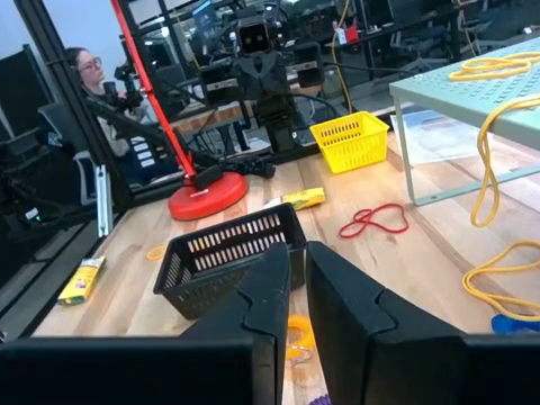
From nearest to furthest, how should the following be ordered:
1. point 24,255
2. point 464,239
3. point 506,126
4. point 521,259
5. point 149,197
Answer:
point 506,126, point 521,259, point 464,239, point 149,197, point 24,255

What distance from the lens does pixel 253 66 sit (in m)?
0.53

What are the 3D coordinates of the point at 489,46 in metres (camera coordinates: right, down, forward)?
(2.571, -1.822, 4.247)

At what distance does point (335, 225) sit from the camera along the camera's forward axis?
0.47 metres

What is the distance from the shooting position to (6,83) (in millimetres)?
3155

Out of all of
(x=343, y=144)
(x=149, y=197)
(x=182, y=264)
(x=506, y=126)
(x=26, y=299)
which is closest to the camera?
(x=506, y=126)

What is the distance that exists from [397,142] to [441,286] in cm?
39.8

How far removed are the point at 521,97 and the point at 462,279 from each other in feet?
0.53

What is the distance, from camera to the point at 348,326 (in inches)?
2.77

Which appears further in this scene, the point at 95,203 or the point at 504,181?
the point at 95,203

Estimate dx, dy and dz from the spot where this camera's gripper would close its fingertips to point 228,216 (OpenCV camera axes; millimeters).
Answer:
(-77, 5, 488)

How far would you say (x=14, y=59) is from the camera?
123.84 inches

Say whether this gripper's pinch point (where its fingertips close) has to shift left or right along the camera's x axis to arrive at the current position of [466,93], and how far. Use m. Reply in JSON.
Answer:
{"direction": "right", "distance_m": 0.145}

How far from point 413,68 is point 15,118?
4214mm

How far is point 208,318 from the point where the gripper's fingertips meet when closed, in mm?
50

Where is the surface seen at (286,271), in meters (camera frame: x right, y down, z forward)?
(0.004, 0.016, 0.086)

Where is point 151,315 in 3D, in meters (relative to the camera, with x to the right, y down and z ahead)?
(-0.135, 0.128, 0.415)

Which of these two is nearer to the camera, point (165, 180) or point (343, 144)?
point (343, 144)

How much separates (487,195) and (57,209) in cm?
84.5

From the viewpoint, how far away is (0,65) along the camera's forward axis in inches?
122.40

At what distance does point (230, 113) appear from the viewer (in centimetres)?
167.1

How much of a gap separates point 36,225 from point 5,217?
0.206ft

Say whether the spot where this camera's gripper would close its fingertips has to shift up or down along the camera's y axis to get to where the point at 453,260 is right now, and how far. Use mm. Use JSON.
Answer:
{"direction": "down", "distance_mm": 38}

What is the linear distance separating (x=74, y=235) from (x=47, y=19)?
3056 mm

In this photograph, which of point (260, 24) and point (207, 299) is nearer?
point (207, 299)

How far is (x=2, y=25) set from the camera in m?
3.01

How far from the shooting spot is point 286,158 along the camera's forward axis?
746mm
